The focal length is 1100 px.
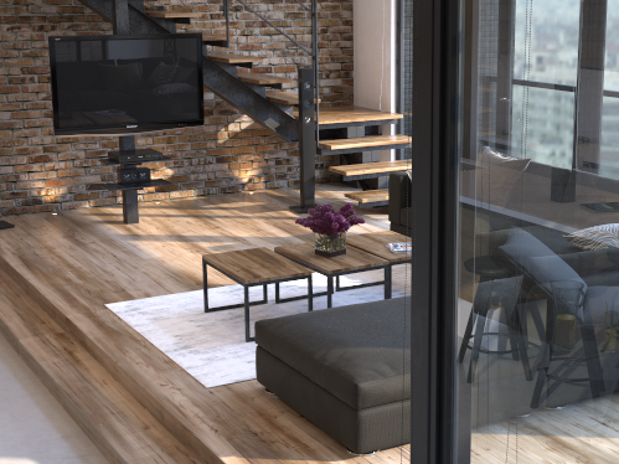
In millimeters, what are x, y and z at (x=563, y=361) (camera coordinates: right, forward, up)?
(634, 2705, -324)

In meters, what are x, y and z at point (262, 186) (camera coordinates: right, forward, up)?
(-0.44, 10.40, 0.43)

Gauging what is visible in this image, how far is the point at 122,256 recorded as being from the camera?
7982mm

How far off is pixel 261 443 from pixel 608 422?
2.36m

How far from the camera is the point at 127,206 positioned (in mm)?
8989

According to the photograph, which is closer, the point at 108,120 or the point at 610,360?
the point at 610,360

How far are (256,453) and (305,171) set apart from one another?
4.95m

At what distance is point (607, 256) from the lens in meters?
2.52

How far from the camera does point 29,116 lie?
9.30 m

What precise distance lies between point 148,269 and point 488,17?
508cm

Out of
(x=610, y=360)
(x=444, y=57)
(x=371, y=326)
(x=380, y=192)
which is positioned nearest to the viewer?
(x=610, y=360)

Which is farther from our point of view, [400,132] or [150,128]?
[400,132]

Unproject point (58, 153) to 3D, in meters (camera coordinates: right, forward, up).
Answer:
(-2.11, 9.47, 0.66)

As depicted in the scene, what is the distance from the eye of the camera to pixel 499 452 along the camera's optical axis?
9.84 feet

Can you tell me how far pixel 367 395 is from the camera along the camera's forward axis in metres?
4.44

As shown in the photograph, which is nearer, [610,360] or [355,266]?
[610,360]

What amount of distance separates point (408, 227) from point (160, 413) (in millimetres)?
3028

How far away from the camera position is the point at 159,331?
245 inches

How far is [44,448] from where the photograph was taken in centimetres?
522

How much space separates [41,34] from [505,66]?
708 cm

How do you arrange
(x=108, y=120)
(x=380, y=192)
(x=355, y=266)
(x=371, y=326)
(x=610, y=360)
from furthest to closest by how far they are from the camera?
(x=380, y=192)
(x=108, y=120)
(x=355, y=266)
(x=371, y=326)
(x=610, y=360)

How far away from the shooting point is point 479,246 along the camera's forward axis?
2974 millimetres

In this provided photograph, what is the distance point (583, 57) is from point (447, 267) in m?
0.81
